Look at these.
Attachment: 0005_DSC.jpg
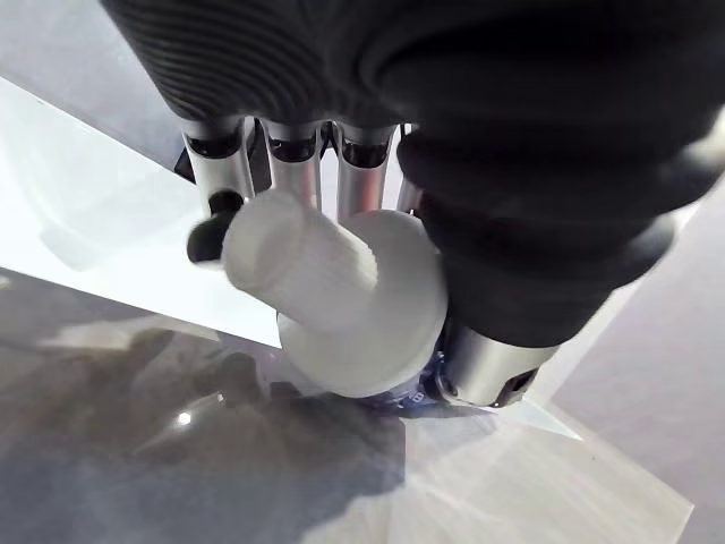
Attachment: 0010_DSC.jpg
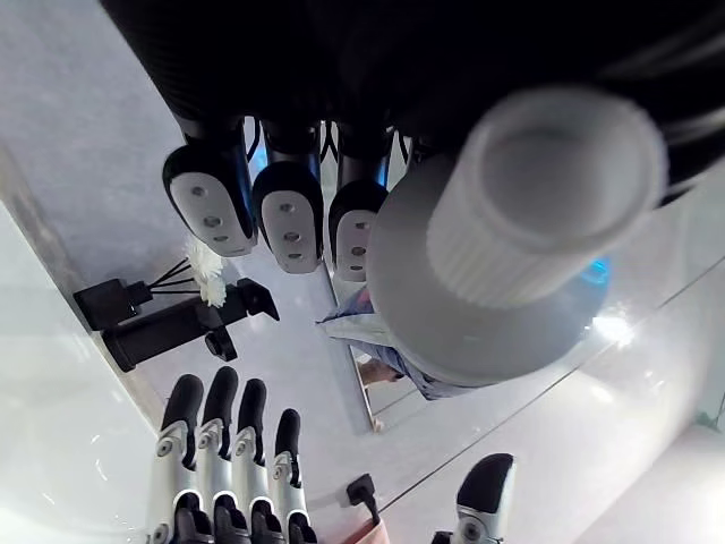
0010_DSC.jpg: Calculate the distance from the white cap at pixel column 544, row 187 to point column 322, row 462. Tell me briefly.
Around 25.8 inches, point to point.
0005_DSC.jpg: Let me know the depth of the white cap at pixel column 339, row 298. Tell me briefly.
About 3.5 inches from the camera.
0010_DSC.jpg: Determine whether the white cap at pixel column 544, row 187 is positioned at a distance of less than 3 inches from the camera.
yes
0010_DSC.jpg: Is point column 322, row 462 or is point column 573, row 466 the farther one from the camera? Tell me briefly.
Point column 573, row 466 is farther.
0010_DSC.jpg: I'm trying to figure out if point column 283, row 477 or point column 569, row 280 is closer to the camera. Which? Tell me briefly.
Point column 569, row 280 is nearer.
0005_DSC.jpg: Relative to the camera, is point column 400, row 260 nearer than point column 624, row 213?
no
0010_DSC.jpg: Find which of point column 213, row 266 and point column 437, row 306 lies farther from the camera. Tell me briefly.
Point column 213, row 266 is deeper.
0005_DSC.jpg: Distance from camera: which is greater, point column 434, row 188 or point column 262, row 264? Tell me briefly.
Point column 262, row 264 is further.
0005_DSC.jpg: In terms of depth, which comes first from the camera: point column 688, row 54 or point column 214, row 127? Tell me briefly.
Point column 688, row 54.
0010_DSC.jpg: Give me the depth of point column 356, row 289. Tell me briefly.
It's roughly 22.2 inches from the lens.
